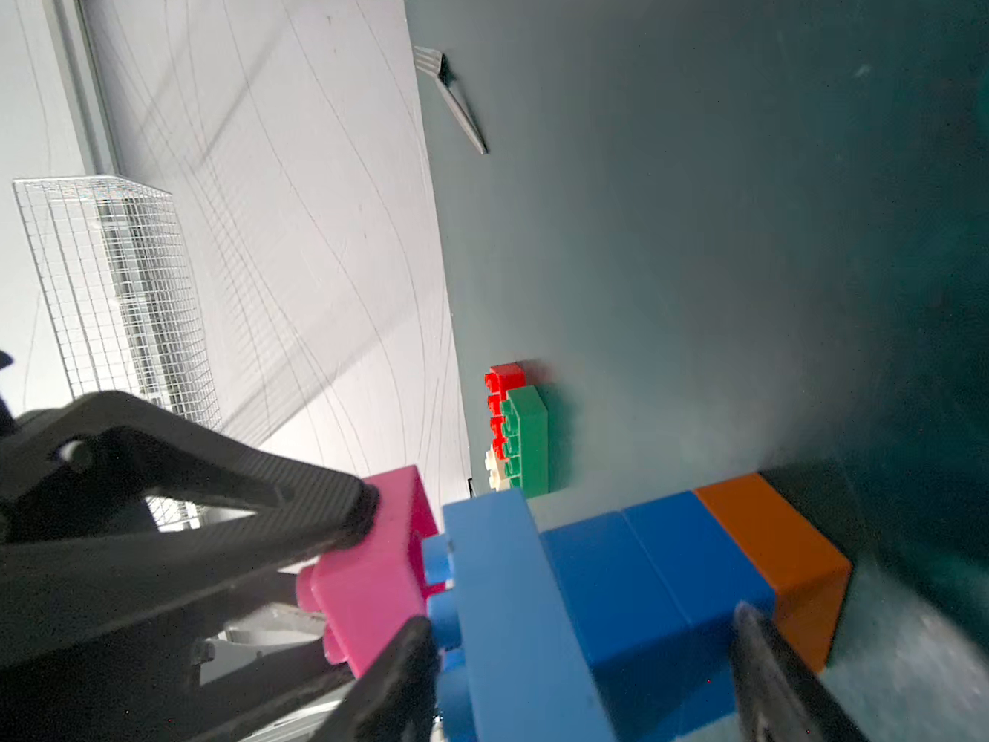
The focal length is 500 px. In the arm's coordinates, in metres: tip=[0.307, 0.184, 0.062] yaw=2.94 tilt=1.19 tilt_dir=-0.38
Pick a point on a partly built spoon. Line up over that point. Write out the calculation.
Partly built spoon: pixel (627, 601)
Spot straight below the gripper: (797, 573)
Error right in the picture ≈ 0.004 m
Error up in the picture ≈ 0.011 m (as if seen from straight overhead; perspective puts the point's pixel below the landing spot)
Picture right, in the arm's axes = (cos(yaw), sin(yaw)) = (cos(2.94), sin(2.94)) = (-0.980, 0.200)
Picture up, in the arm's axes = (-sin(yaw), cos(yaw)) = (-0.200, -0.980)
Move = error right * picture right + error up * picture up = 0.004 * (-0.980, 0.200) + 0.011 * (-0.200, -0.980) = (-0.006, -0.010) m
New position = tip + move = (0.307, 0.184) + (-0.006, -0.010) = (0.301, 0.174) m
Distance to move = sqrt((-0.006)^2 + (-0.010)^2) = 0.012 m
Lined up before the move (within 0.02 m)? 0.012 < 0.02, so yes
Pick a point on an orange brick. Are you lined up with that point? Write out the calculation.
Orange brick: pixel (785, 547)
Spot straight below the gripper: (797, 573)
Error right in the picture ≈ 0.005 m (as if seen from straight overhead; perspective puts the point's pixel left of the landing spot)
Error up in the picture ≈ 0.012 m
Picture right, in the arm's axes = (cos(yaw), sin(yaw)) = (cos(2.94), sin(2.94)) = (-0.980, 0.200)
Picture up, in the arm's axes = (-sin(yaw), cos(yaw)) = (-0.200, -0.980)
Move = error right * picture right + error up * picture up = 0.005 * (-0.980, 0.200) + 0.012 * (-0.200, -0.980) = (-0.007, -0.011) m
New position = tip + move = (0.307, 0.184) + (-0.007, -0.011) = (0.300, 0.173) m
Distance to move = sqrt((-0.007)^2 + (-0.011)^2) = 0.013 m
Lined up (within 0.02 m)? 0.013 < 0.02, so yes
